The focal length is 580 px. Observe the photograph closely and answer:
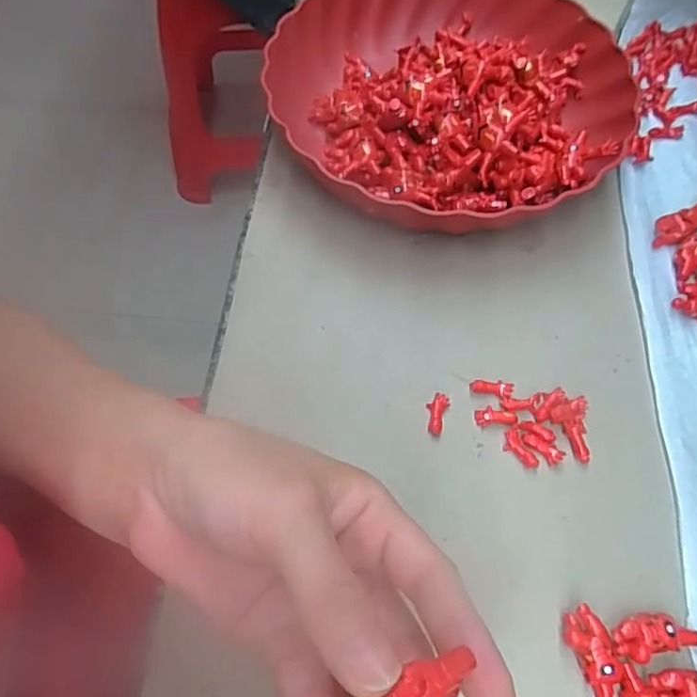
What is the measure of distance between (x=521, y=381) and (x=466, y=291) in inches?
2.60

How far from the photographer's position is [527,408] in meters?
0.324

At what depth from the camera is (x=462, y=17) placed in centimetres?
45.1

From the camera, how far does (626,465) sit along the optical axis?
316 mm

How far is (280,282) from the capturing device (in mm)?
363

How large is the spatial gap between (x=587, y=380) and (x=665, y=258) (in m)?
0.099

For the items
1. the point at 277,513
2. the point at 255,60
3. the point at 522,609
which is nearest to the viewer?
the point at 277,513

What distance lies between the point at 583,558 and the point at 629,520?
0.033 metres

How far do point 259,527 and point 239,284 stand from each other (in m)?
0.215

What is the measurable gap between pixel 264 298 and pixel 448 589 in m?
0.222

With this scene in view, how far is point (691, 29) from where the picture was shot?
43.4 cm

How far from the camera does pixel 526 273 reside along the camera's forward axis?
0.368m

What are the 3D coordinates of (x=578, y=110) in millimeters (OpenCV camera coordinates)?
(168, -173, 421)

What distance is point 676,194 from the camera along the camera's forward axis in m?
0.387

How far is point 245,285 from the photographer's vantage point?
1.188ft

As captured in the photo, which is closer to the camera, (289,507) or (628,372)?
(289,507)

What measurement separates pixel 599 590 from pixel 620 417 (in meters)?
0.096

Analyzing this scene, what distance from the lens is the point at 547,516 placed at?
301mm

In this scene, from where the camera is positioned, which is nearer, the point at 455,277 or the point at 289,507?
the point at 289,507

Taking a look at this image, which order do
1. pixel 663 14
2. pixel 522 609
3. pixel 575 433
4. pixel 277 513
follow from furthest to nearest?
1. pixel 663 14
2. pixel 575 433
3. pixel 522 609
4. pixel 277 513

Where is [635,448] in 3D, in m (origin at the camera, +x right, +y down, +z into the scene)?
(0.157, 0.054, 0.321)

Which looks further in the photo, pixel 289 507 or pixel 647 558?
pixel 647 558

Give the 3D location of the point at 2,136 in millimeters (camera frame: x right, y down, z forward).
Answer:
(-984, -602, 1613)
